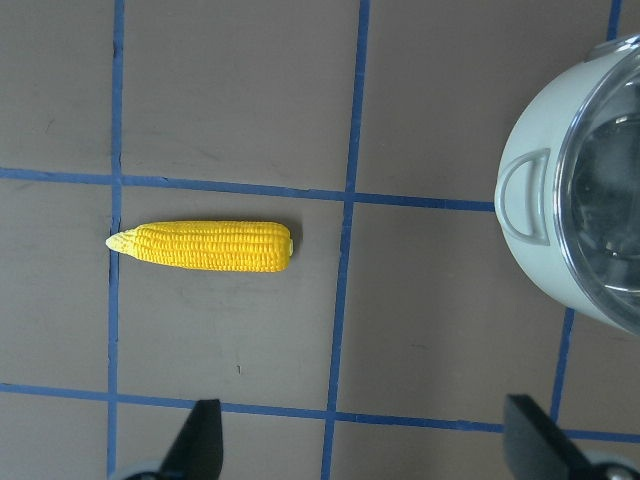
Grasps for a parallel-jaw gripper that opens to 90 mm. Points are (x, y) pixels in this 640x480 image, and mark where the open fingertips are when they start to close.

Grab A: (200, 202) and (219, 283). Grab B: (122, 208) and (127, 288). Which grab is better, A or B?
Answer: A

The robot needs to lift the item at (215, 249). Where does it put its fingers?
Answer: [[199, 210], [201, 275]]

